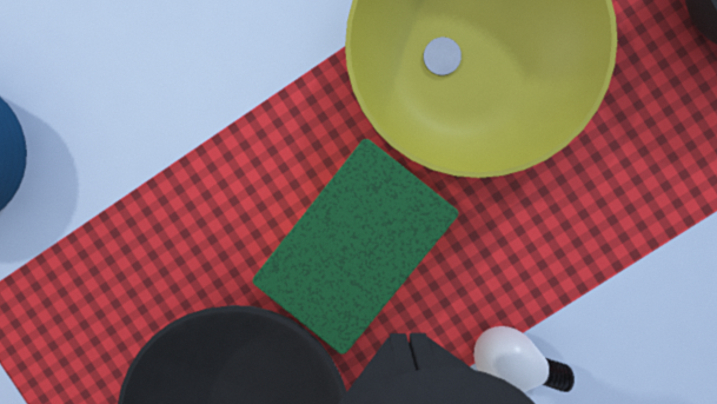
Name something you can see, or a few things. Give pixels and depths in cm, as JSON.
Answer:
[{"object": "coin", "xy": [442, 55], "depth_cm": 21.4}, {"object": "bowl", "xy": [232, 366], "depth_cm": 22.5}, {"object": "bulb", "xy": [519, 361], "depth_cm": 18.8}, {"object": "sponge", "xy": [354, 246], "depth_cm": 18.7}]

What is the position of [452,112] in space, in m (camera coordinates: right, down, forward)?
(0.063, -0.060, 0.217)

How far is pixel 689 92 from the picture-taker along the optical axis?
218 mm

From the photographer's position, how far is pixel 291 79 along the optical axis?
223 millimetres

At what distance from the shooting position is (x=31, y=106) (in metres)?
0.227

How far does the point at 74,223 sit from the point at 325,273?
18.9 centimetres

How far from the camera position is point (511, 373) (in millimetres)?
187

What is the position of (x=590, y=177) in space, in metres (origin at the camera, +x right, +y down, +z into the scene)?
(0.158, -0.017, 0.220)

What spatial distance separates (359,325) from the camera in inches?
7.41

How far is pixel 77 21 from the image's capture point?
0.739 feet

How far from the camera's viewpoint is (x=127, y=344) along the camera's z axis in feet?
0.755

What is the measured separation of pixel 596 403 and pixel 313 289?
21.3cm

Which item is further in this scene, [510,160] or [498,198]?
[498,198]

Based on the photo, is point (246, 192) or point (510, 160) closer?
point (510, 160)

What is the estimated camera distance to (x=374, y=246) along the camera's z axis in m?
0.187

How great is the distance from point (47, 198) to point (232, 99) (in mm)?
151

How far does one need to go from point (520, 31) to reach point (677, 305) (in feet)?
0.704
